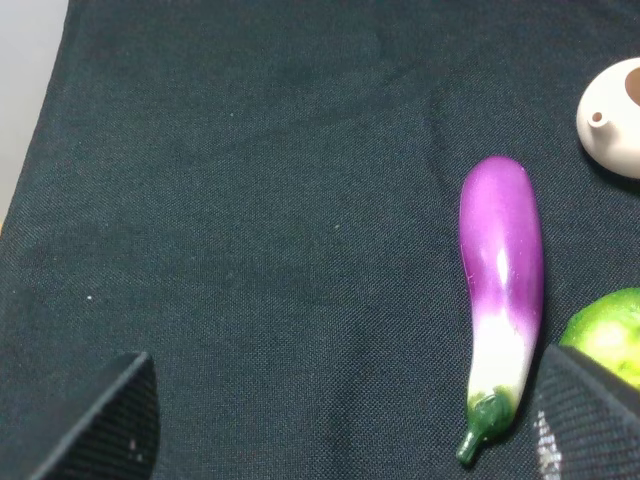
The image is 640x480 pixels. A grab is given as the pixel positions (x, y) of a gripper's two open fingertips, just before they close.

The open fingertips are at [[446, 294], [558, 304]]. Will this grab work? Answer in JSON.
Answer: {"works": true}

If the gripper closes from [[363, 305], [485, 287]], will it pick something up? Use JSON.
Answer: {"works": false, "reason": "finger_hits_object"}

